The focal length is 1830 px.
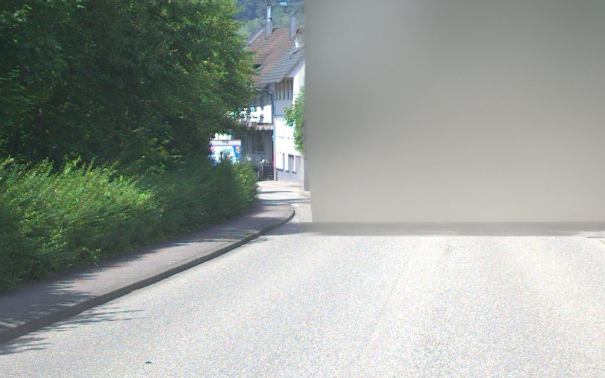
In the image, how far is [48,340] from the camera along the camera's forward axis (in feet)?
57.8

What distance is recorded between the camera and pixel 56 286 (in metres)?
23.2

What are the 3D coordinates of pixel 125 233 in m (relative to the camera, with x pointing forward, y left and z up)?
(28.40, 2.75, -0.69)

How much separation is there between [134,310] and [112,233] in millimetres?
7127

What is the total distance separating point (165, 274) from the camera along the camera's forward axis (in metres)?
25.8

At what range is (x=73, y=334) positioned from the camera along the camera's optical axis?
1802cm

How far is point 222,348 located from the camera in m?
15.7

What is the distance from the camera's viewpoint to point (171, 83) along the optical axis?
40779 millimetres

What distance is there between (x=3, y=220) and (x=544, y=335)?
7596 millimetres

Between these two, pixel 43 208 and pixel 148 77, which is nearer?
pixel 43 208

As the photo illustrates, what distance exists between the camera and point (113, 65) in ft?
126

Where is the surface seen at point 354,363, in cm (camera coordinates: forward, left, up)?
(1408, -40, -133)

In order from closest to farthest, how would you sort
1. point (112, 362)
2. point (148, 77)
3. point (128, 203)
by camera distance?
1. point (112, 362)
2. point (128, 203)
3. point (148, 77)

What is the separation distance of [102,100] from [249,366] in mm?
24867

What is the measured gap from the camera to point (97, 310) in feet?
67.7

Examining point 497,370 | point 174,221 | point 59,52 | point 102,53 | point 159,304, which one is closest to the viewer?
point 497,370

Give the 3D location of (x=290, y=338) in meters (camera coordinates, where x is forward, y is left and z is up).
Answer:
(16.33, 0.11, -1.33)

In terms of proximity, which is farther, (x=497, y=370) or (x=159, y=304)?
(x=159, y=304)

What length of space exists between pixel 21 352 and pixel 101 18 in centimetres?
2330

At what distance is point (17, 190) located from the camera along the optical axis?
21.9 m

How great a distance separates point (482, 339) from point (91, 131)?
80.9ft

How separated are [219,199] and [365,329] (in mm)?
23165

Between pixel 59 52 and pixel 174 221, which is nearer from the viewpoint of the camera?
pixel 59 52
